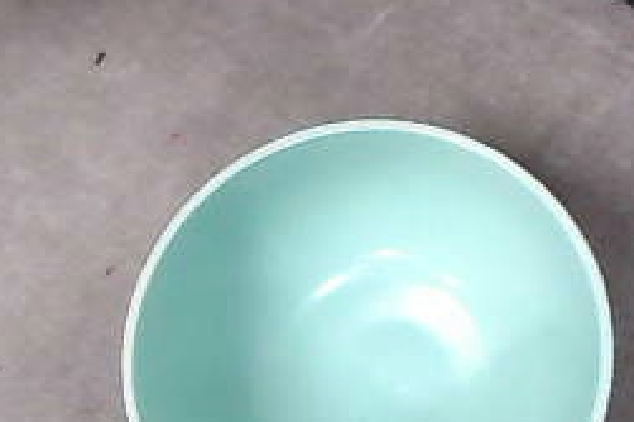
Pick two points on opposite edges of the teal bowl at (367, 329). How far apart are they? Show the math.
Real size ≈ 11.9 cm
Opposite edges: (125, 361), (612, 361)
Size in the image = 612 - 125 = 487 px
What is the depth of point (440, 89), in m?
0.345
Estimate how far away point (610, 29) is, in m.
0.330
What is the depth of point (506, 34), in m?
0.341
